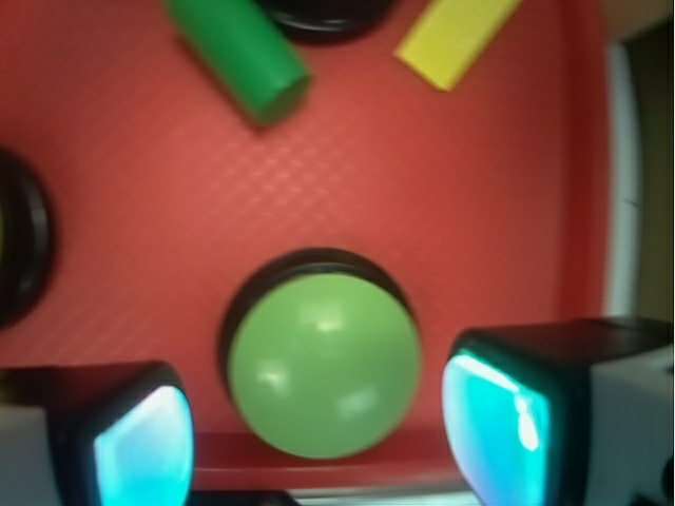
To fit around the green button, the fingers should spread 74 mm.
